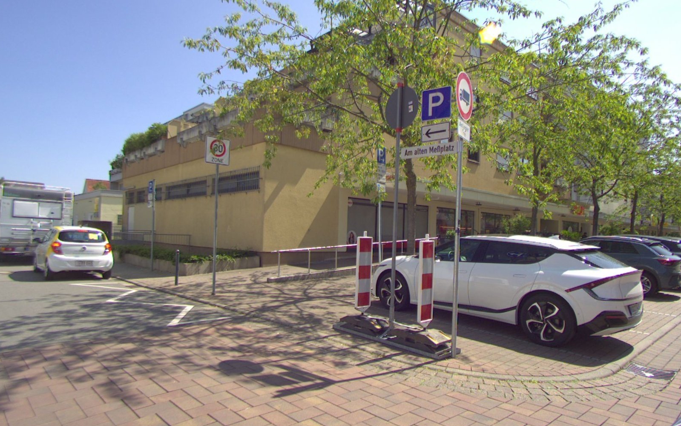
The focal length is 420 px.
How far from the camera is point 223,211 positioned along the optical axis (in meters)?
16.9

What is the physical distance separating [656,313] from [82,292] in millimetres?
12534

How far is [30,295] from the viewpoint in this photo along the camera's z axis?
29.5ft

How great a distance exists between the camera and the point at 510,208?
26.6 m

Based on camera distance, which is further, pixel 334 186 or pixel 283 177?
pixel 334 186

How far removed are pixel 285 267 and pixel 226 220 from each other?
12.0 ft

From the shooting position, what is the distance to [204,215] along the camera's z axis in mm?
18216

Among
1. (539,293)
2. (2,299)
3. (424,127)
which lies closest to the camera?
(424,127)

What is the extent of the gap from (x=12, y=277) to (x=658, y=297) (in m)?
17.6

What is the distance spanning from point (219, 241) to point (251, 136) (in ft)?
14.5

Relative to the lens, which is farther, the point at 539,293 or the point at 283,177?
the point at 283,177

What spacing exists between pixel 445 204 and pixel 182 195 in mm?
13129

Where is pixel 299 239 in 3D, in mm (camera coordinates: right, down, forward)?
(-1531, 937, 15727)

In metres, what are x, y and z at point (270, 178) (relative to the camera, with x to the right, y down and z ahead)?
(-2.47, -1.16, 14.92)

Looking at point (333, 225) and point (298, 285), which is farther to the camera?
point (333, 225)

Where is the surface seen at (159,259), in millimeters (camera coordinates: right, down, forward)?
(-6229, 1539, 14487)

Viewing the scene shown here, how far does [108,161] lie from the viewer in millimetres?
55826

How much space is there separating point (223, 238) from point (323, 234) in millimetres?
4042

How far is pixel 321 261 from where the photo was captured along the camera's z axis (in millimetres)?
16284

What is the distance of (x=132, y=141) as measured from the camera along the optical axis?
24.4m

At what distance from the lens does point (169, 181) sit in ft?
70.3

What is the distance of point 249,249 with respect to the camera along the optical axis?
15340 millimetres

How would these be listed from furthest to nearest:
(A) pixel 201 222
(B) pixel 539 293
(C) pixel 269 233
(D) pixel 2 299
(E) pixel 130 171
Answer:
(E) pixel 130 171, (A) pixel 201 222, (C) pixel 269 233, (D) pixel 2 299, (B) pixel 539 293
